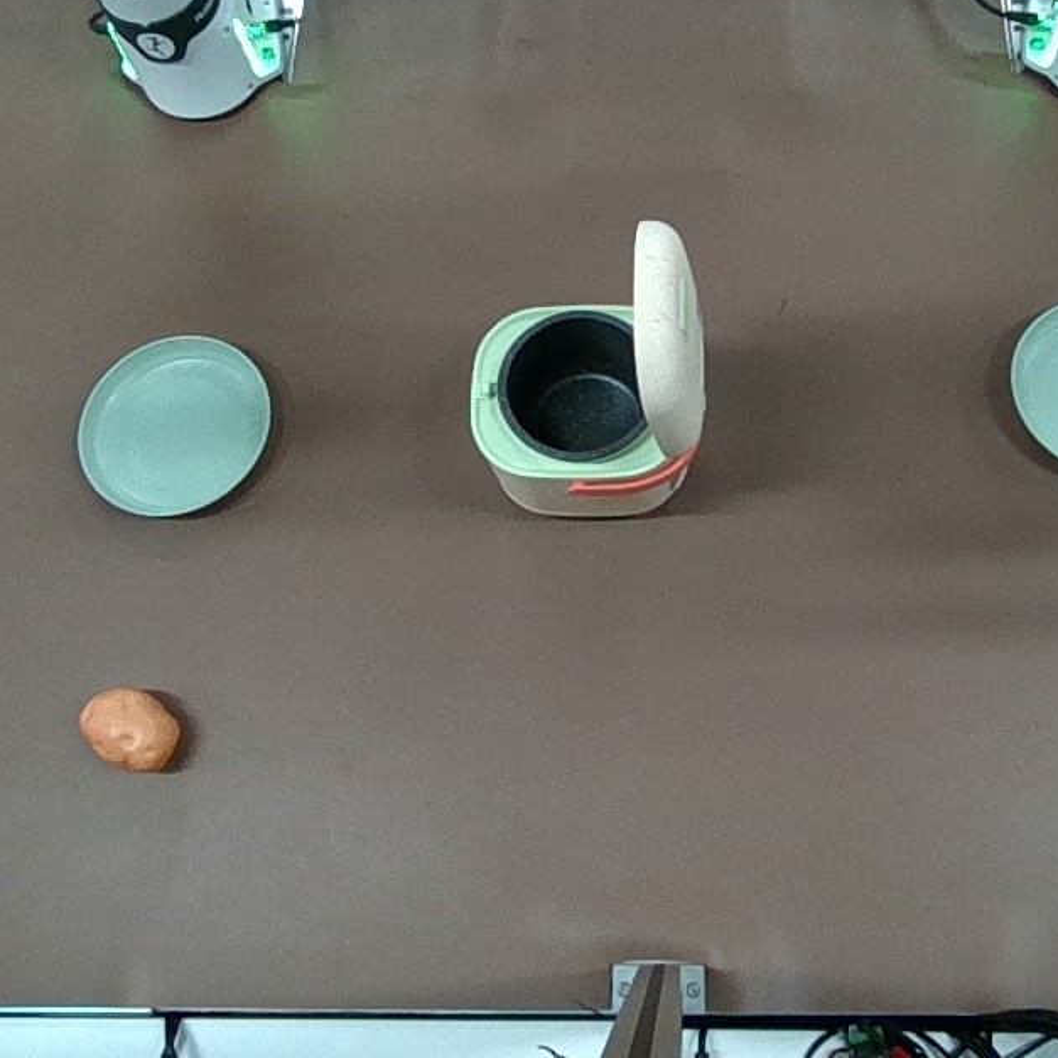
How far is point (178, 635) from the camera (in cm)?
108.1
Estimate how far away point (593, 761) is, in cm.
103.0
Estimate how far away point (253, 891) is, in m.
0.997
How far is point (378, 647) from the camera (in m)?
1.074
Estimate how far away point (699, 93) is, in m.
1.281
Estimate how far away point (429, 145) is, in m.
1.282
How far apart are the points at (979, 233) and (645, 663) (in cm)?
59.5
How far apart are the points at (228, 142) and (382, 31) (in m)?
0.227
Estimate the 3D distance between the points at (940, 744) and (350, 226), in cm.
82.4
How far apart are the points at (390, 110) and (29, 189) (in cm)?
41.7
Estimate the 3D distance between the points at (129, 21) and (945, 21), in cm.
91.5
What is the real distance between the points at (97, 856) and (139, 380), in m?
0.473
